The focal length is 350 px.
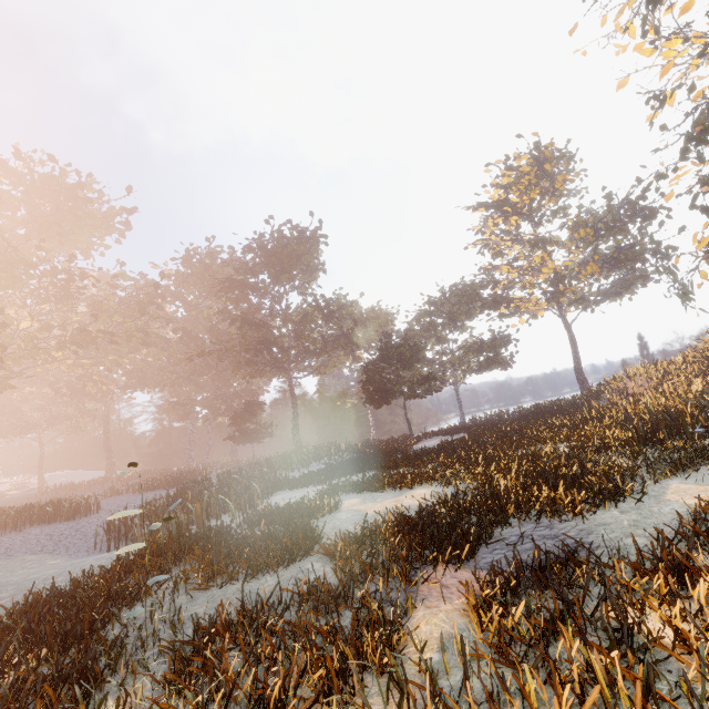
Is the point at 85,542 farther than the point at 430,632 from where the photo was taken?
Yes

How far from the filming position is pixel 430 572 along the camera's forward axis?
5387 millimetres

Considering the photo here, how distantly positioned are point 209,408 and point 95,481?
16.7 meters

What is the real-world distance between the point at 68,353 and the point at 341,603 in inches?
1904

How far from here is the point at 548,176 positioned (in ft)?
140

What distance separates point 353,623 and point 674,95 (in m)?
36.7

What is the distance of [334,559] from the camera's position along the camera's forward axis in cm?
645

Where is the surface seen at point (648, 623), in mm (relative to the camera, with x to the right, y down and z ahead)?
(2773, 2532, 3342)

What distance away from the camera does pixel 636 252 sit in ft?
118

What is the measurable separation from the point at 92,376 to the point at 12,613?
49.8 m

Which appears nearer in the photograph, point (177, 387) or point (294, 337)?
point (294, 337)

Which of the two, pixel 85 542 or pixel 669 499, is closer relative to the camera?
pixel 669 499

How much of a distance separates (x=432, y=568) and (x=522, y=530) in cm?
192

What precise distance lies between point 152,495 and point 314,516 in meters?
25.5

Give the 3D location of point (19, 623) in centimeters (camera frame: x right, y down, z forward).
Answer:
(-487, 390, 515)

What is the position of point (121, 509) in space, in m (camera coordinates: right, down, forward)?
(-15.83, 10.49, 24.06)

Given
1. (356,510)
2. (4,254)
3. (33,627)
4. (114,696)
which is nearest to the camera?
(114,696)

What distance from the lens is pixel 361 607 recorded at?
441 cm

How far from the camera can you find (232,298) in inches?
1674

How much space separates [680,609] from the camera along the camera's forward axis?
10.7ft

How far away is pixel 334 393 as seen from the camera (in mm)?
50938

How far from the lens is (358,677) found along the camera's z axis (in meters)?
3.19

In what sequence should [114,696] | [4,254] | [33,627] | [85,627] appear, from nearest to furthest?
[114,696] < [85,627] < [33,627] < [4,254]
